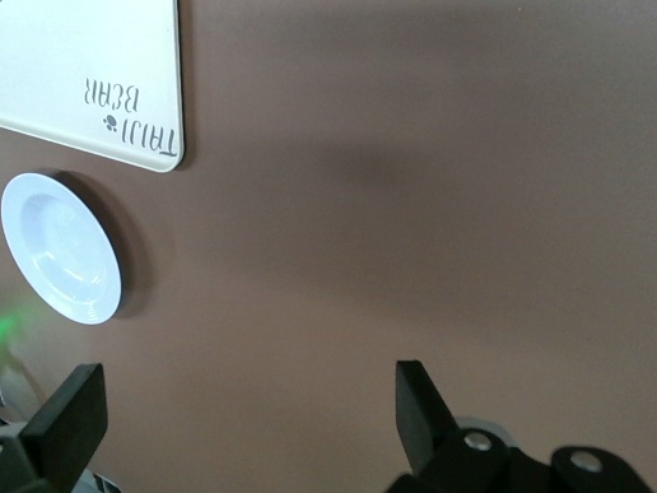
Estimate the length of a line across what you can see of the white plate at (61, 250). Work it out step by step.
Real size ≈ 21.8 cm
Opposite edges: (14, 178), (107, 319)
Size in pixels = sqrt((107 - 14)^2 + (319 - 178)^2) = 169 px
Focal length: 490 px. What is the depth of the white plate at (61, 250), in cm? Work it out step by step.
Distance = focal length * real size / size in pixels = 490 * 21.8 / 169 = 63.2 cm
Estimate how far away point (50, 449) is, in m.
0.12
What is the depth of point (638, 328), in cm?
35.9
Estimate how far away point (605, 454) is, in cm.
9.6
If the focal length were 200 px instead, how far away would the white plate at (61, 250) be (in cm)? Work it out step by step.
Distance = focal length * real size / size in pixels = 200 * 21.8 / 169 = 25.8 cm
